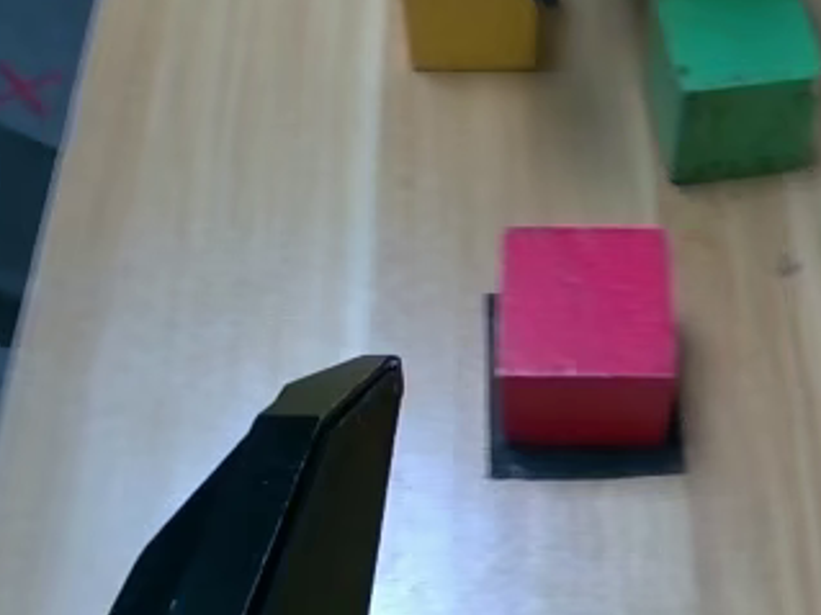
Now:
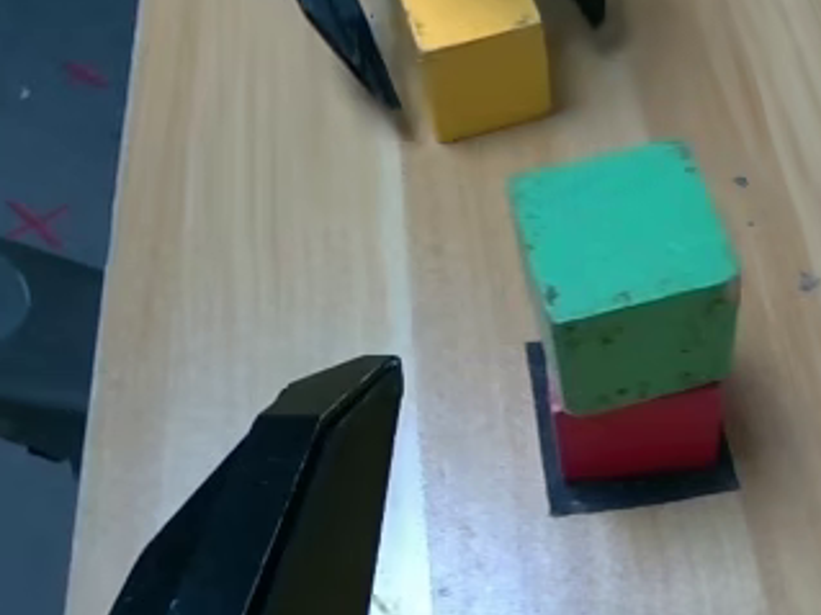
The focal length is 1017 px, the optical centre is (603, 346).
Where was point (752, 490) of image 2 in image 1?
[697, 476]
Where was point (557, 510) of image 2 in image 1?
[495, 473]
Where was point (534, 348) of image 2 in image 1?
[493, 300]
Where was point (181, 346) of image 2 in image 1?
[128, 255]
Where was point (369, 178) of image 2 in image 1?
[345, 100]
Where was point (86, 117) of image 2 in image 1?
out of view
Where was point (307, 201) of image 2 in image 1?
[278, 117]
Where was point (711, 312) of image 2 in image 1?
moved
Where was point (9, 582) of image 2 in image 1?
out of view
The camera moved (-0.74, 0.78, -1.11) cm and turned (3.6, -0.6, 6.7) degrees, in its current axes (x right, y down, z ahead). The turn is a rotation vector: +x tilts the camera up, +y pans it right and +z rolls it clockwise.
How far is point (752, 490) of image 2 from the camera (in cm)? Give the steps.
Match in image 1: (697, 476)
Lens distortion: small
With the camera's turn undone = (697, 476) rotated by (-3.6, 0.6, -6.7) degrees = (727, 529)
Shift in y = 529 - 490 = 39 px
Pixels from centre = 529 - 346 = 183 px
Depth = (focal length * move down - pixels from centre * move ahead) / shift = (1017 * 0.78 - 183 * (-1.11)) / 39 = (793.26 - (-203.13)) / 39 = 996.39 / 39 = 25.5 cm
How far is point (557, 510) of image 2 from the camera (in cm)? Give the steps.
Match in image 1: (495, 473)
Lens distortion: small
With the camera's turn undone = (495, 473) rotated by (-3.6, 0.6, -6.7) degrees = (524, 549)
Shift in y = 549 - 510 = 39 px
Pixels from centre = 549 - 346 = 203 px
Depth = (focal length * move down - pixels from centre * move ahead) / shift = (1017 * 0.78 - 203 * (-1.11)) / 39 = (793.26 - (-225.33)) / 39 = 1018.59 / 39 = 26.1 cm
